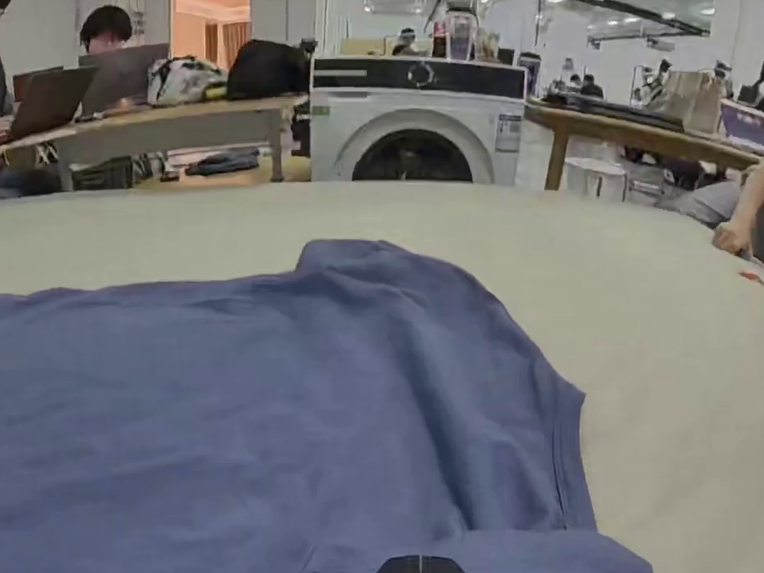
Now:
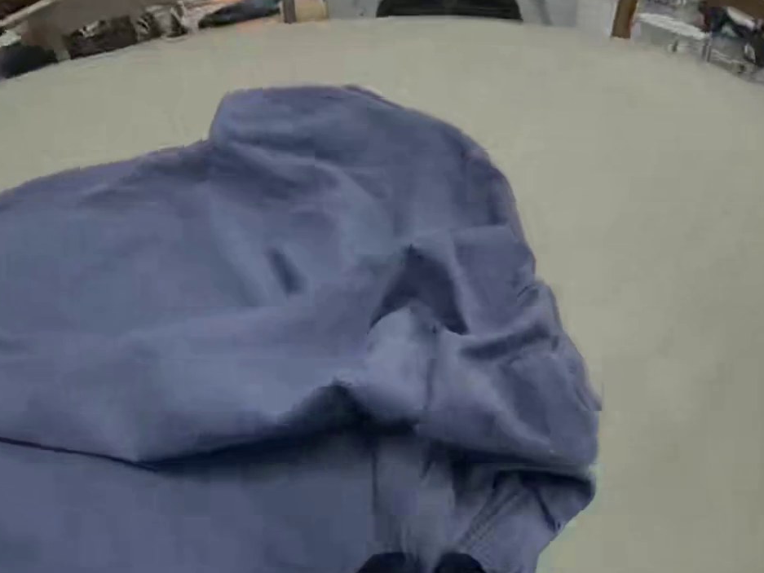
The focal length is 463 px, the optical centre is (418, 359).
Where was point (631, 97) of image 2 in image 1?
[570, 238]
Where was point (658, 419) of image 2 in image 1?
[615, 417]
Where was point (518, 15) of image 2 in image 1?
[469, 174]
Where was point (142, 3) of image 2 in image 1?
[150, 147]
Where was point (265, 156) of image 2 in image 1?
[354, 283]
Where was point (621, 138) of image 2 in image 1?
[567, 269]
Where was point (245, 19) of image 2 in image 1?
[231, 170]
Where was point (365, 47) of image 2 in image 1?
[371, 207]
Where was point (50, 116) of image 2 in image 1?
[102, 239]
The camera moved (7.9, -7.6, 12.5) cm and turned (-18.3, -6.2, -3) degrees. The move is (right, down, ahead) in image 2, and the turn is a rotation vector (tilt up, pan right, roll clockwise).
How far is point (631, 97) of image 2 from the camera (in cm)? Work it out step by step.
Same point in image 1: (570, 238)
Lens distortion: too large to triangulate
Estimated depth ≈ 43.8 cm
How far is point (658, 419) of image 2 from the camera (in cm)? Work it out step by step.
Same point in image 1: (615, 417)
Lens distortion: too large to triangulate
Estimated depth ≈ 18.3 cm
